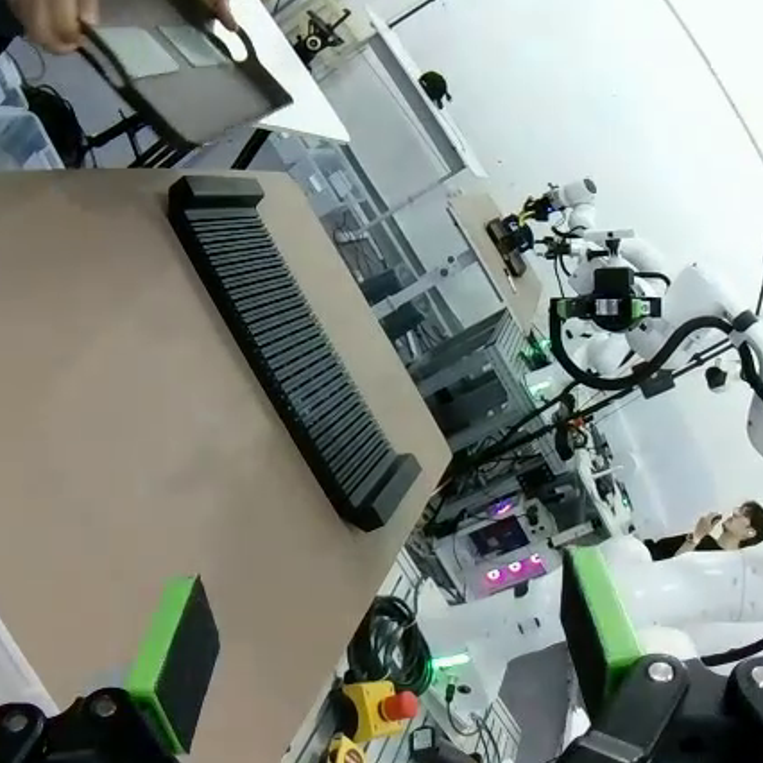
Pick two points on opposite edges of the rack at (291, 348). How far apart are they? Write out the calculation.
True span: about 48.5 cm
Edges: (198, 176), (392, 517)
Span in pixels = sqrt((392 - 198)^2 + (517 - 176)^2) = 392 px
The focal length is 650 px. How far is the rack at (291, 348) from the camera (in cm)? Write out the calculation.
Distance = focal length * true span / span in pixels = 650 * 48.5 / 392 = 80.4 cm
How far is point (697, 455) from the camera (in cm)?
304.3
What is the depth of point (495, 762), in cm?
103.4
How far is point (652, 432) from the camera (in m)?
3.079
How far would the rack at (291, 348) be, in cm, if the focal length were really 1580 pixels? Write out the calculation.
Distance = focal length * true span / span in pixels = 1580 * 48.5 / 392 = 195.5 cm
